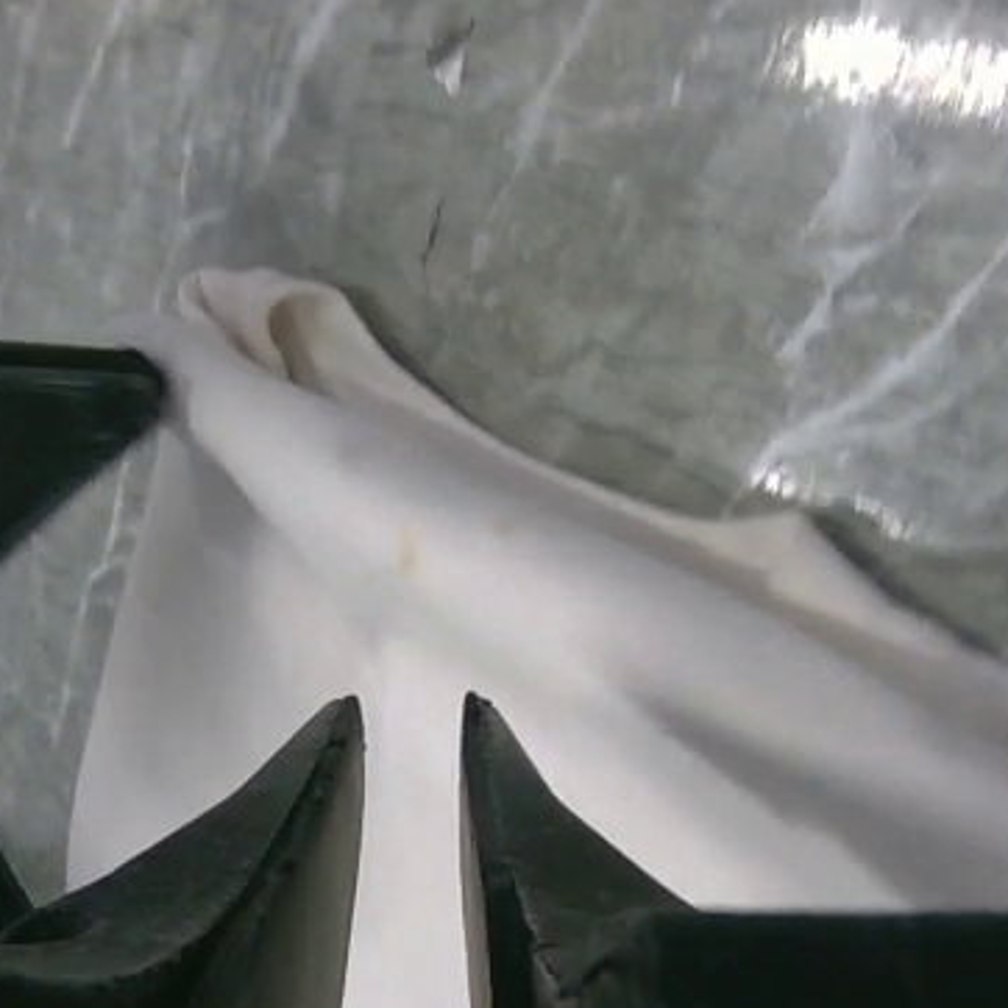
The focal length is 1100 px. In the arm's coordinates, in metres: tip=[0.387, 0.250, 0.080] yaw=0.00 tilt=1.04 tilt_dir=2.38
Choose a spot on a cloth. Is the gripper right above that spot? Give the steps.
Cloth: pixel (775, 736)
Spot straight below the gripper: (663, 655)
Gap right in the image ≈ 0.020 m
Gap up in the image ≈ -0.008 m
Image right, in the arm's axes = (cos(yaw), sin(yaw)) = (cos(0.00), sin(0.00)) = (1.000, 0.000)
Image up, in the arm's axes = (-sin(yaw), cos(yaw)) = (0.000, 1.000)
Move = gap right × image right + gap up × image up = 0.020 × (1.000, 0.000) + (-0.008) × (0.000, 1.000) = (0.020, -0.008) m
New position = tip + move = (0.387, 0.250) + (0.020, -0.008) = (0.407, 0.242) m
Length of the move = √(0.020² + (-0.008)²) = 0.022 m
Lined up (within 0.02 m)? 0.022 ≥ 0.02, so no
